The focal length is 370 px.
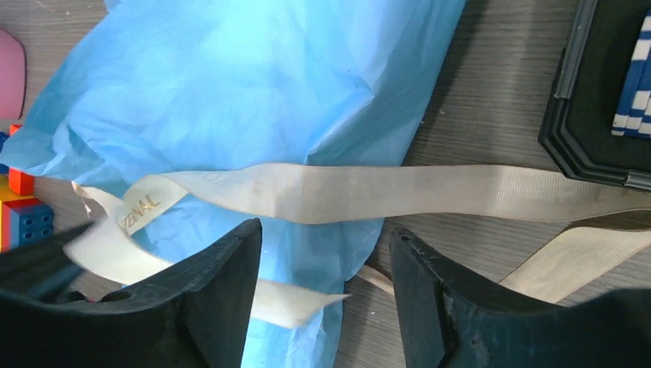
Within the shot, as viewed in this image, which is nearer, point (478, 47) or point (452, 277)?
point (452, 277)

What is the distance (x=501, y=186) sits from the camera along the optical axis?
184mm

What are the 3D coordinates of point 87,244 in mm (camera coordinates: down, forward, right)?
(27, 167, -107)

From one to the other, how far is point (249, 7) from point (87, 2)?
0.875ft

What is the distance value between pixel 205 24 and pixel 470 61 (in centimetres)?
13.2

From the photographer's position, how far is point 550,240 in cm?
17.9

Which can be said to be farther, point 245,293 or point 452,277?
point 245,293

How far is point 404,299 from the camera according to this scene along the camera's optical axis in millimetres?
118

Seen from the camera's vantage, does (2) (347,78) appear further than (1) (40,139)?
No

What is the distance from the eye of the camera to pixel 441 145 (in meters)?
0.20

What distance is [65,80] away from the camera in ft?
0.67

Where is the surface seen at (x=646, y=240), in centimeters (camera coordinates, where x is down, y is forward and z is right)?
(2.5, 15.9, 14.1)

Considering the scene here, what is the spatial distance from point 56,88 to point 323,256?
17.4 cm

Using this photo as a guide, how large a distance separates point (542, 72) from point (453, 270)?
0.13 metres

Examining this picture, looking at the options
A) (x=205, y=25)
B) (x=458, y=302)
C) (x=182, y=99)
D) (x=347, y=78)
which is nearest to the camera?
(x=458, y=302)

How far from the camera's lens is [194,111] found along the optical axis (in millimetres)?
205

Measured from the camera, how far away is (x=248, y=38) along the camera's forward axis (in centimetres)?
17.1

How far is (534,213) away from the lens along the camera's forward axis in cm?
17.9

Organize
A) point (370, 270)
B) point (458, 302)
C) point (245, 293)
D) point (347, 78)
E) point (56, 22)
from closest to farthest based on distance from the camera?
point (458, 302)
point (245, 293)
point (347, 78)
point (370, 270)
point (56, 22)

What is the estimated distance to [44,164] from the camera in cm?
24.5

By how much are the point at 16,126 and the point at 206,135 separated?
337mm

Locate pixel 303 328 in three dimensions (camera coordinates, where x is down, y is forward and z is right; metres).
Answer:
(0.069, 0.177, -0.011)

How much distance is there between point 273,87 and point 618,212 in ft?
0.55
